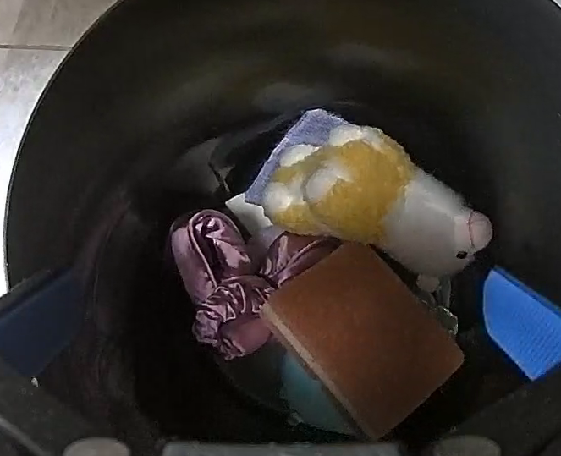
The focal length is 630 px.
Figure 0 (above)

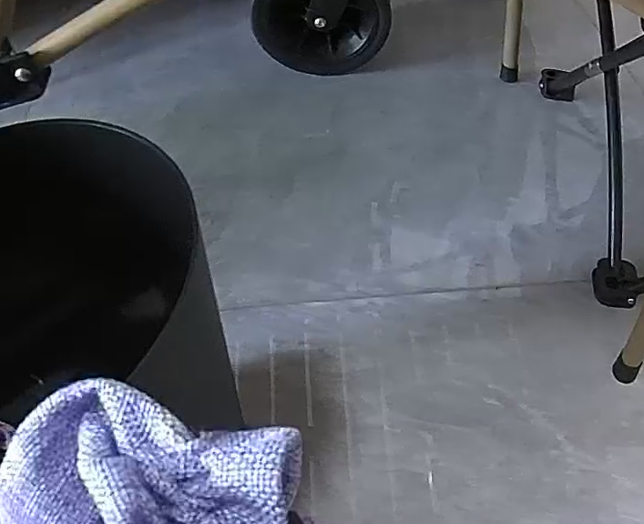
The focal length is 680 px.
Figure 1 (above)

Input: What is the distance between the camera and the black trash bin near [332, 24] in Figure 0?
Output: approximately 26.3 cm
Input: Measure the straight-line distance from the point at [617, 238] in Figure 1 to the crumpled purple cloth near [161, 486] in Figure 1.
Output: approximately 56.8 cm
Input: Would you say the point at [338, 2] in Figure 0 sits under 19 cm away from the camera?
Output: no
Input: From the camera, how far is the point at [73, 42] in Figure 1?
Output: approximately 30.8 cm
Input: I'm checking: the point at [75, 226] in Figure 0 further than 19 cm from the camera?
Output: yes
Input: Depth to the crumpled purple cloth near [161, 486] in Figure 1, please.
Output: approximately 12.8 cm
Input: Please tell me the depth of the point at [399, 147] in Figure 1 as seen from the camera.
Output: approximately 74.3 cm
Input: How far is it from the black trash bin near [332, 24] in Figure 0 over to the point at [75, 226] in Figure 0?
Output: approximately 13.8 cm
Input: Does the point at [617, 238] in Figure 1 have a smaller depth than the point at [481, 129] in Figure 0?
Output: no
